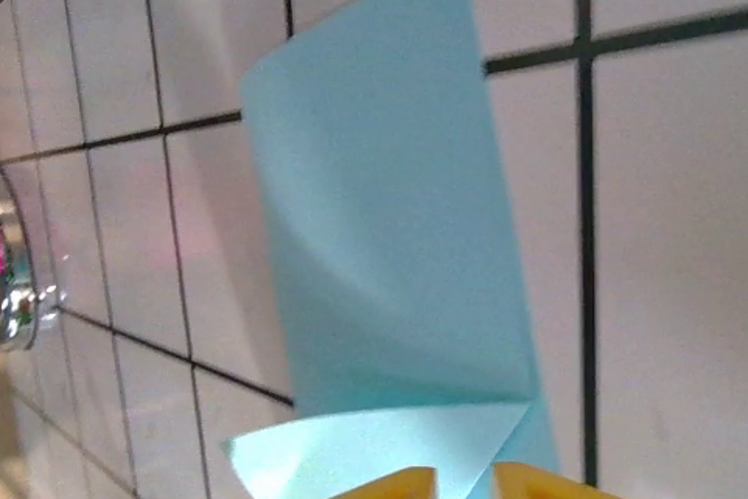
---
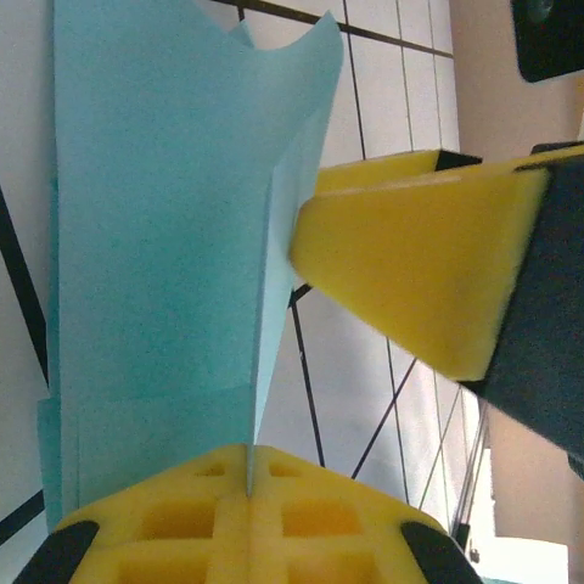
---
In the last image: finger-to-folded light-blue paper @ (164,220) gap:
6.2 cm.
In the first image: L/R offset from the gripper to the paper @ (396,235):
1.7 cm to the left.
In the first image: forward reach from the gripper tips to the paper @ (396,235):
8.3 cm.
